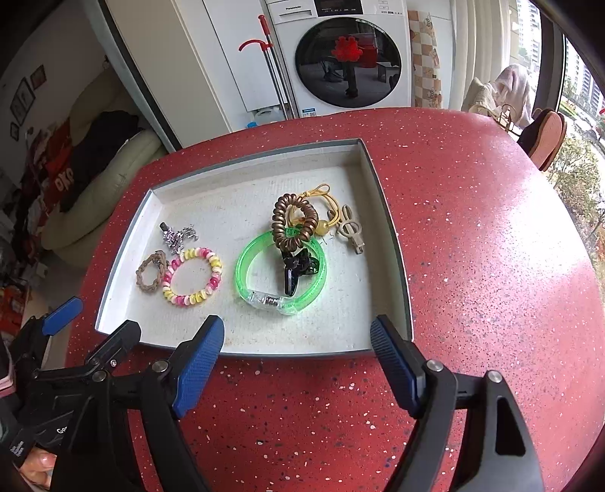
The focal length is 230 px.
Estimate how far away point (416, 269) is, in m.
0.173
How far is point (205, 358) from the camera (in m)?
0.084
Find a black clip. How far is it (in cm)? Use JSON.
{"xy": [303, 263], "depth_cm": 17.6}
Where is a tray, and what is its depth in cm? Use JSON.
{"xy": [227, 200], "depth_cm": 26.2}
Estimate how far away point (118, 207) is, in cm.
35.9
